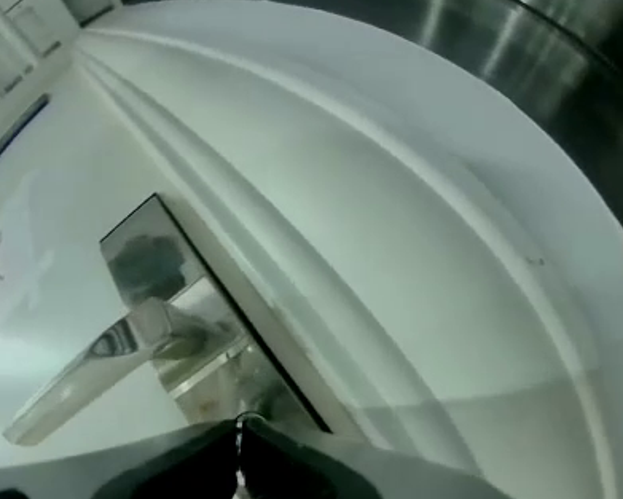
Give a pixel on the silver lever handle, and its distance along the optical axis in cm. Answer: (74, 378), 6.1 cm
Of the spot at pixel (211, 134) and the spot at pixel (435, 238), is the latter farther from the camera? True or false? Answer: False.
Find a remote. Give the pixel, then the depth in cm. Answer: I can't answer that: there isn't a remote in the photo.
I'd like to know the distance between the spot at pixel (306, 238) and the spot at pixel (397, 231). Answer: Roughly 4.3 cm in a straight line.
